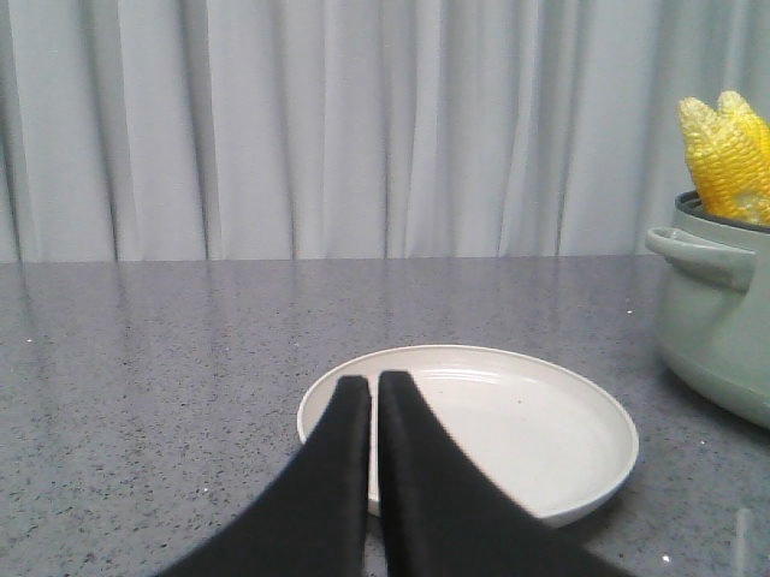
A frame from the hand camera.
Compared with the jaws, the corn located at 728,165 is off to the right.
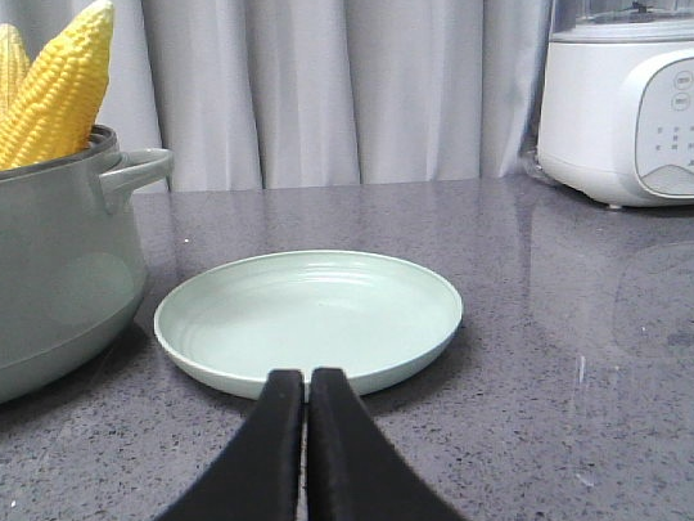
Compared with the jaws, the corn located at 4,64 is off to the left.
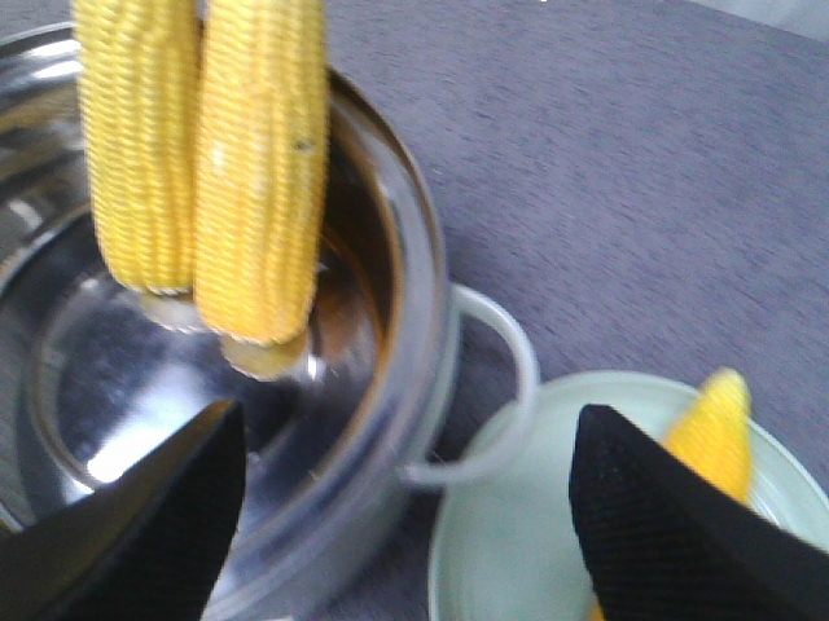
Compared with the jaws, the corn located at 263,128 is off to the left.
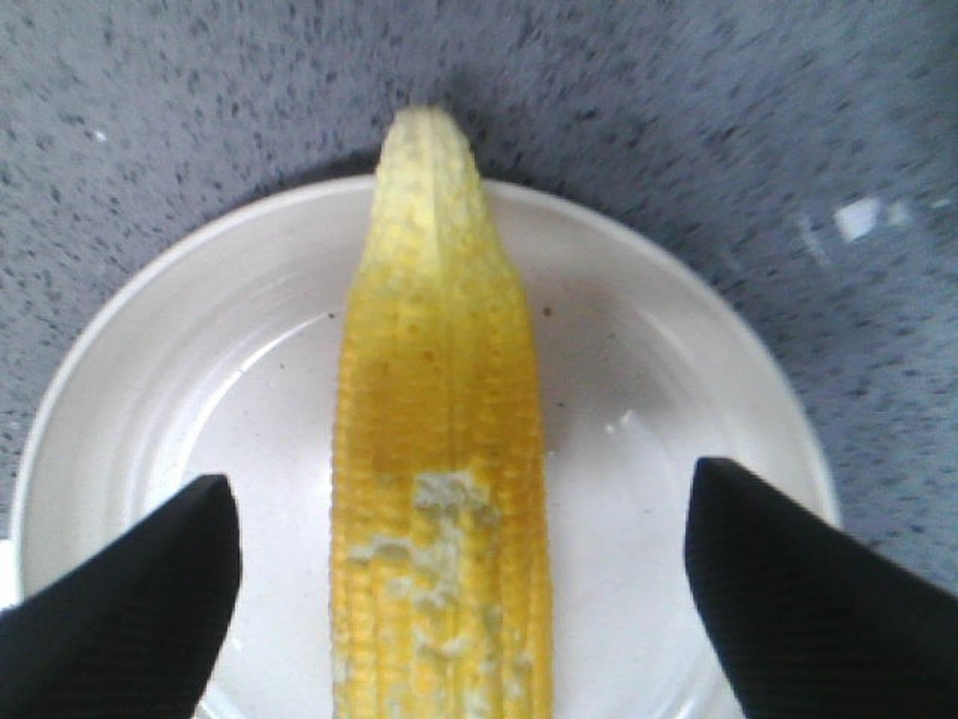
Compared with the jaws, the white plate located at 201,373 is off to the left.
